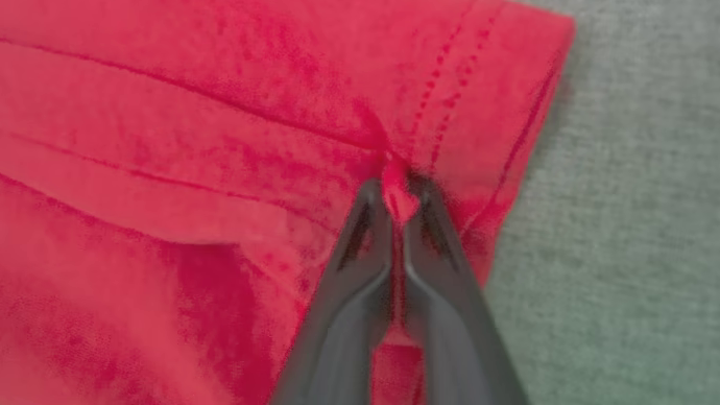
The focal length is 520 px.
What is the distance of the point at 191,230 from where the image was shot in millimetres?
111

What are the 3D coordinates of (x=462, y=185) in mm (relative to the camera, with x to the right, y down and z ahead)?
(19, -3, 94)

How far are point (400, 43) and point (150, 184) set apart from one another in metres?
0.06

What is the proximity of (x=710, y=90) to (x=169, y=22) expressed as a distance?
0.354 feet

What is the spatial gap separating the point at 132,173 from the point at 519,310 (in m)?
0.09

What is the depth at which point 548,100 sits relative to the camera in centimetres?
8.7

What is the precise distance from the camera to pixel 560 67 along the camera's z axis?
85 mm

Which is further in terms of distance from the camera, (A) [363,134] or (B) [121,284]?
(B) [121,284]

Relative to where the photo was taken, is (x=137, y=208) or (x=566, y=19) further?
(x=137, y=208)

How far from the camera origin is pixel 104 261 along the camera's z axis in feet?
0.40

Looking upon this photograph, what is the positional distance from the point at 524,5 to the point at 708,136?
0.131ft

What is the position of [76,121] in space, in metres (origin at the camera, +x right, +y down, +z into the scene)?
(-0.064, -0.018, 0.118)

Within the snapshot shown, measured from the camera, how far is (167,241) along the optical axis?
11.8 centimetres

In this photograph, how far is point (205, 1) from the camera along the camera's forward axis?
106 millimetres

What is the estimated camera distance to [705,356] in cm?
8.9

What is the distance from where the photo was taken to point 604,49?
90 mm

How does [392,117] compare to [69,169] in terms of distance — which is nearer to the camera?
[392,117]

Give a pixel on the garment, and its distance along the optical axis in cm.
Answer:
[93,106], 11.6 cm
